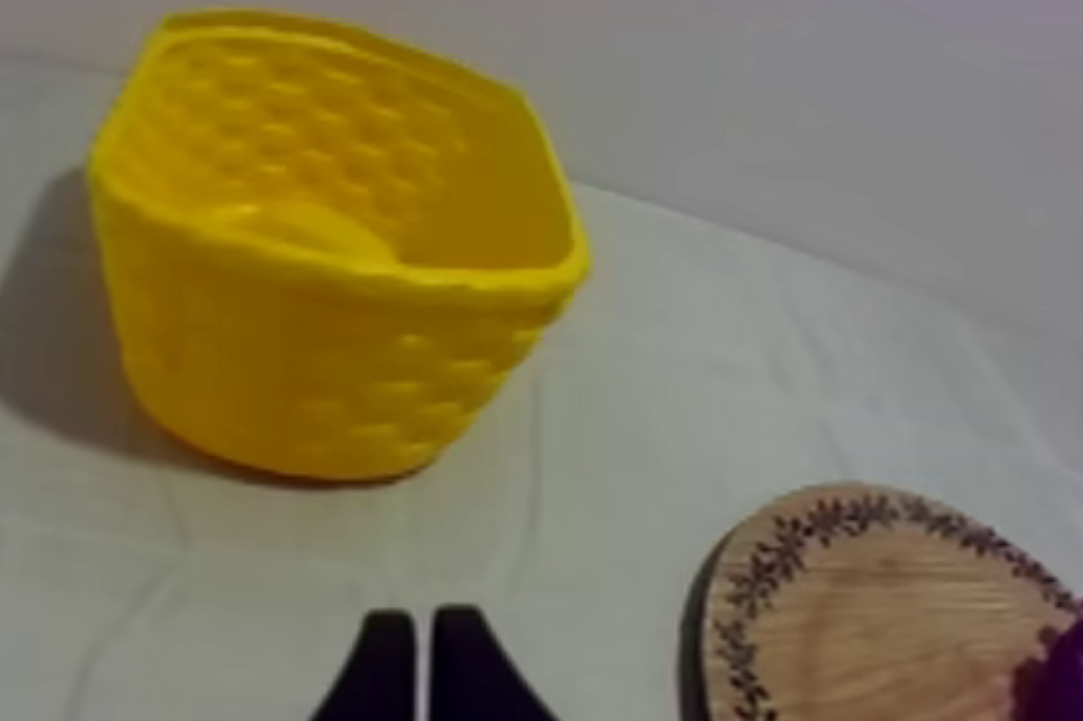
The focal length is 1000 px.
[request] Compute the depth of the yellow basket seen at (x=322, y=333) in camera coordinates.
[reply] Depth: 33.1 centimetres.
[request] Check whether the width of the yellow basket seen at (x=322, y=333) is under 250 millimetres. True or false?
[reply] true
